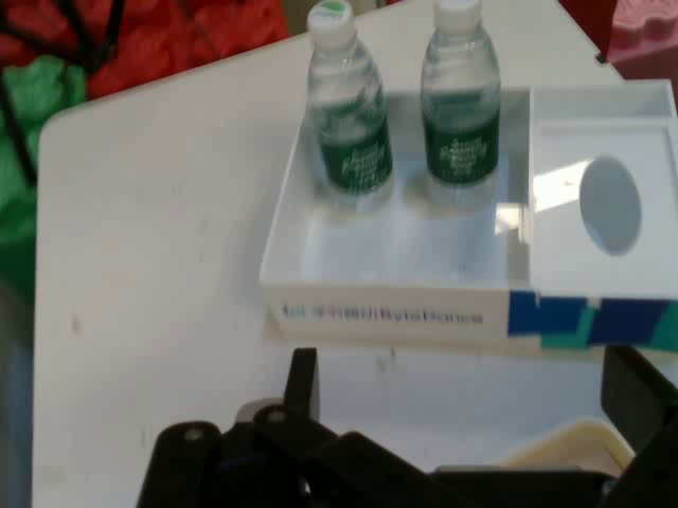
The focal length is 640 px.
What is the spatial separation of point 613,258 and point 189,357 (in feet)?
1.099

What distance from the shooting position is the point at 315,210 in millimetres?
599

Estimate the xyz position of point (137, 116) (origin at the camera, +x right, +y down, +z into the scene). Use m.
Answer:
(-0.229, -0.154, 0.728)

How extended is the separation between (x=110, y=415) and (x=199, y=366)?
7.8cm

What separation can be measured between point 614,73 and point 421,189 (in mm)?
230

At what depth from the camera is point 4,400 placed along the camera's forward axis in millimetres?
779

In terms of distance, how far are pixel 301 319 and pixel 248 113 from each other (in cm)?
28.8

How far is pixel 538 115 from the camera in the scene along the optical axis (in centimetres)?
52.8

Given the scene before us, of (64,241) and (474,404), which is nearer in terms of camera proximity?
(474,404)

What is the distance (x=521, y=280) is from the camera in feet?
1.692

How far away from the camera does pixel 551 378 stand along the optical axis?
468mm

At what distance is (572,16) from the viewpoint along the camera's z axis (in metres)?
0.896

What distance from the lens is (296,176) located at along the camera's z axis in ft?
1.790

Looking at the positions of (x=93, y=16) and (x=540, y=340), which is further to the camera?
(x=93, y=16)

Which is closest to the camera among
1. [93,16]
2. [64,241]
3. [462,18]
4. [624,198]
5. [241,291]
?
[462,18]

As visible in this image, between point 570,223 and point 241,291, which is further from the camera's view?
point 241,291

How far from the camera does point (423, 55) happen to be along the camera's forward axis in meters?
0.700

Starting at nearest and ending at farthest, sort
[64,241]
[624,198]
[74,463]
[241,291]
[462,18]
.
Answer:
[462,18], [624,198], [74,463], [241,291], [64,241]

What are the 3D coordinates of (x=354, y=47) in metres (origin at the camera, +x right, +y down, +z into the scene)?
(0.010, -0.149, 0.463)

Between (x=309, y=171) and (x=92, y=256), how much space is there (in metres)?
0.225

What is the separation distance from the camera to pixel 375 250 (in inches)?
22.10

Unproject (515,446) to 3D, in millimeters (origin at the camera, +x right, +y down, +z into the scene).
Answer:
(121, 133, 446)

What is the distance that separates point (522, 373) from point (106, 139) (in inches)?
20.03
